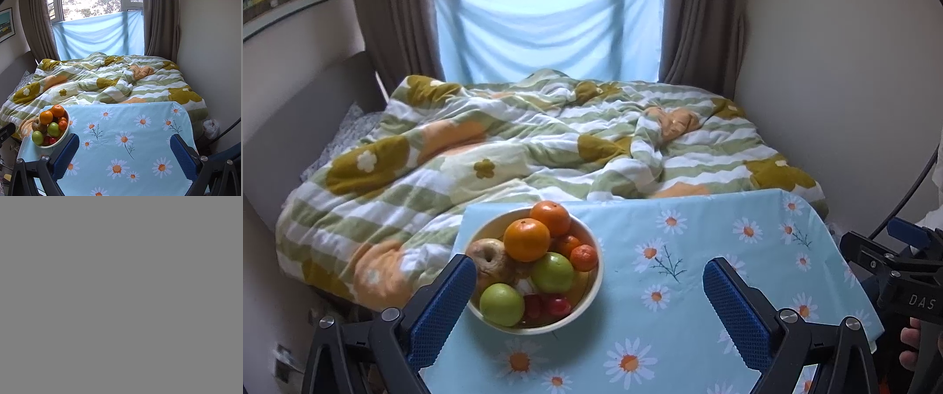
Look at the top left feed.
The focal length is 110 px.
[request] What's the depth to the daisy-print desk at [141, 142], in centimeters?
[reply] 32.7 cm
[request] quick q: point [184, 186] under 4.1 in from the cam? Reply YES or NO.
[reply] NO
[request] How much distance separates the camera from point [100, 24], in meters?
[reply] 1.216 m
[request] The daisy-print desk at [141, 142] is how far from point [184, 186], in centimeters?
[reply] 21.2 cm
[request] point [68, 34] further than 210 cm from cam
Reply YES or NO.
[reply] NO
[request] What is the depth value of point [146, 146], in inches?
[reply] 12.4 in
